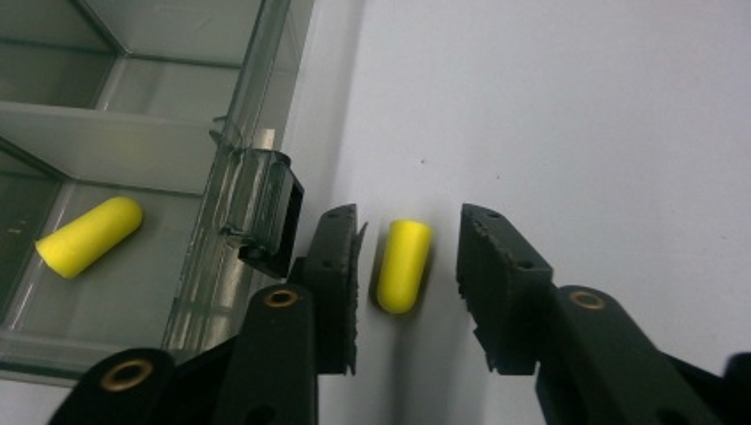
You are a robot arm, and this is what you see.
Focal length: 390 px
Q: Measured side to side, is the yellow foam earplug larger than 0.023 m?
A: no
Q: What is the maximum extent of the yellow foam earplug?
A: about 0.026 m
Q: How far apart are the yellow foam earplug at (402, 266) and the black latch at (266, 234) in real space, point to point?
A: about 0.038 m
